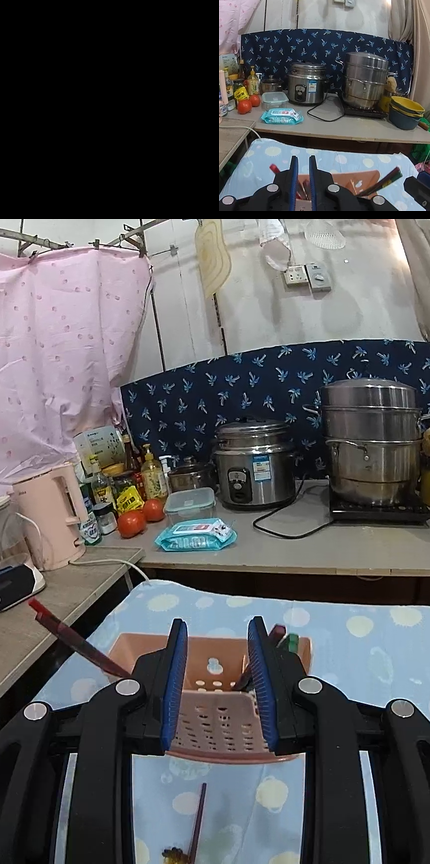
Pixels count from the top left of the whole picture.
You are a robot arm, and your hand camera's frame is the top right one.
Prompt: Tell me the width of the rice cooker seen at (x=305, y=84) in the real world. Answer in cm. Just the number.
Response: 24.1

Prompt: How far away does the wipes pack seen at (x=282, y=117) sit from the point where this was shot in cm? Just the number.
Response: 69.4

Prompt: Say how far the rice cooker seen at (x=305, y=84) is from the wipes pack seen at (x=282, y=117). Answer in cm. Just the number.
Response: 28.1

